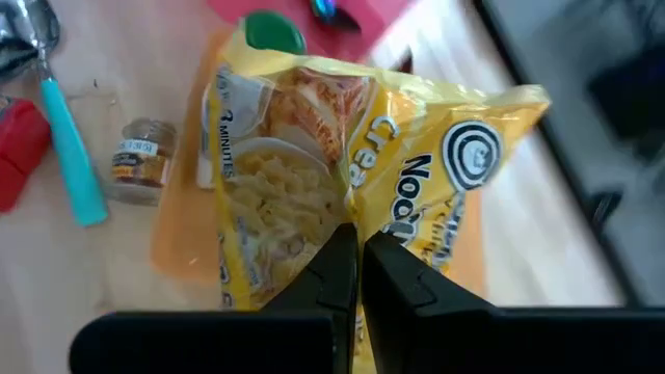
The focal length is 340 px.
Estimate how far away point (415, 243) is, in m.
0.114
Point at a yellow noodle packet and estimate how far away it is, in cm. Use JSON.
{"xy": [342, 166], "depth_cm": 10.4}
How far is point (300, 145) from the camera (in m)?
0.109
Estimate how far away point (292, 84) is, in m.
0.110
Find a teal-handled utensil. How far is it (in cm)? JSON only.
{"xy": [71, 145], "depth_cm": 23.5}
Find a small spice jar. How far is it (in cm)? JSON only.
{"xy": [140, 156], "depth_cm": 22.5}
